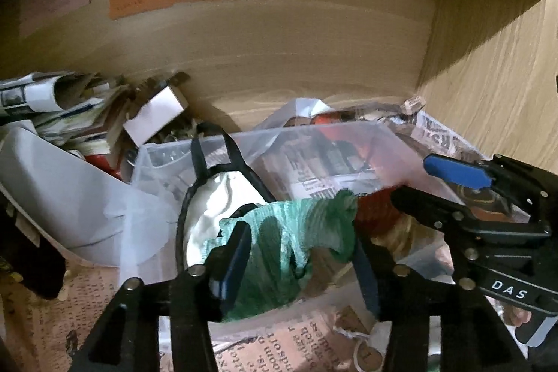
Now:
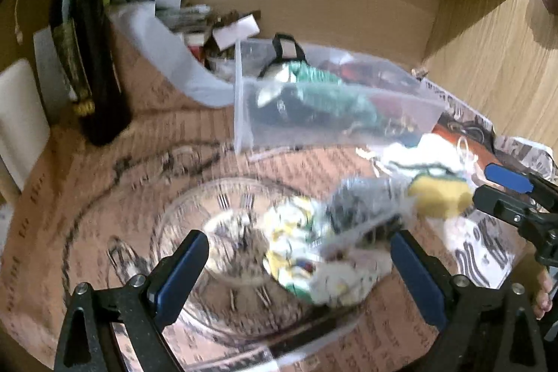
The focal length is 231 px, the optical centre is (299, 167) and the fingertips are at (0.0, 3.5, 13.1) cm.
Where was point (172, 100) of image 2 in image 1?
[93, 251]
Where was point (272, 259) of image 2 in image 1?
out of view
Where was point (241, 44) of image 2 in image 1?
[149, 155]
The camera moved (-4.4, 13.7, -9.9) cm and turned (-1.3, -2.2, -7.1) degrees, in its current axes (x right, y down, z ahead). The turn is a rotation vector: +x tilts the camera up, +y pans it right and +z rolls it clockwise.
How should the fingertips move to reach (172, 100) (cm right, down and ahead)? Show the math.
In image 1: (93, 251)
Lens distortion: too large to triangulate
Depth ≈ 23.4 cm
Right of the camera ≈ -15.0 cm
Down from the camera ≈ -7.9 cm
Offset = (right, down, depth) - fingertips = (-15.0, -7.9, 23.4) - (0.0, 3.5, 13.1) = (-15.0, -11.4, 10.3) cm
If I closed now, would that point be between the fingertips? no
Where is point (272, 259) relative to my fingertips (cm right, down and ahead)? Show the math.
In image 1: out of view, so can't triangulate
Depth ≈ 12.6 cm
Right of the camera ≈ -1.6 cm
Down from the camera ≈ 5.3 cm
Offset = (right, down, depth) - fingertips = (-1.6, 5.3, 12.6) - (0.0, 3.5, 13.1) = (-1.6, 1.8, -0.5) cm
If I closed now, would that point be between the fingertips? maybe
